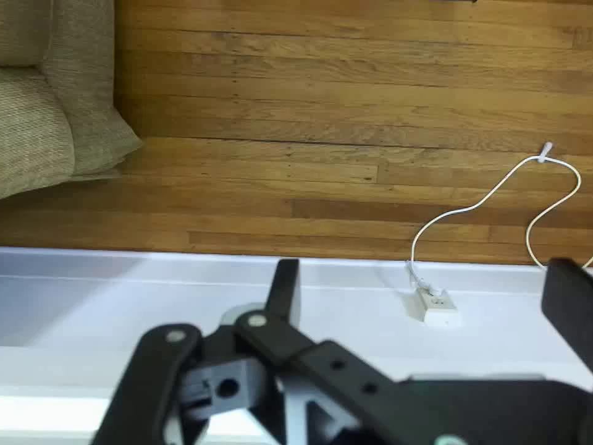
I need to know if the brown couch at <8, 123> is closer than 170 centimeters to the camera. Reply YES or NO. YES
I need the actual distance from the brown couch at <8, 123> to the wall outlet at <438, 306>, not the on-screen one. Answer in cm. Digits only. 89.1
Which one's nearer, the wall outlet at <438, 306> or point <285, 164>? wall outlet at <438, 306>
Estimate how far from the lens point <410, 420> is. Answer in cm. Digits only. 7.2
